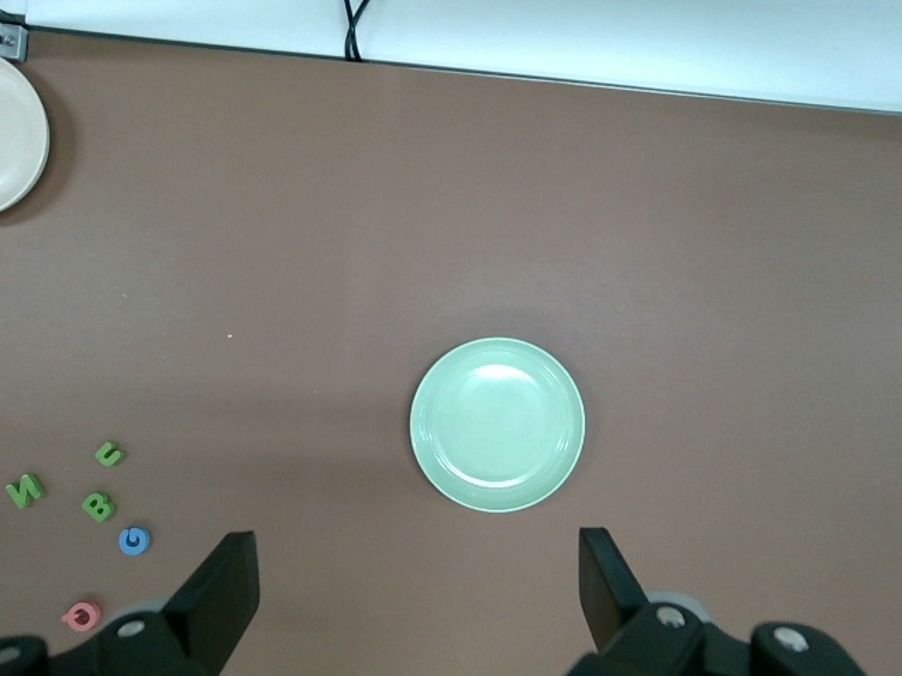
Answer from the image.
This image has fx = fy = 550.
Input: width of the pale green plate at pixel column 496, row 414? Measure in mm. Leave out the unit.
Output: 197
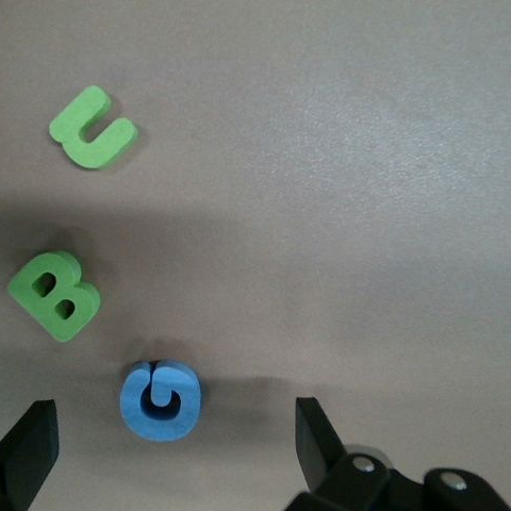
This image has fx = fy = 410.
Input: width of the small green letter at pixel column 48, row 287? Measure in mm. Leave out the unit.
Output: 31
